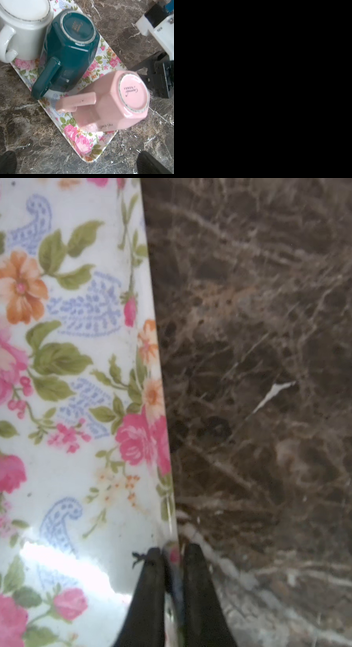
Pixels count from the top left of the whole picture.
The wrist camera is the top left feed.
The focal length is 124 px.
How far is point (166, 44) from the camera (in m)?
0.21
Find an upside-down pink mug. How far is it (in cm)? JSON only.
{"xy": [109, 102], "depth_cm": 14.5}
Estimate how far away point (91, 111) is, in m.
0.18
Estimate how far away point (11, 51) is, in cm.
19.6
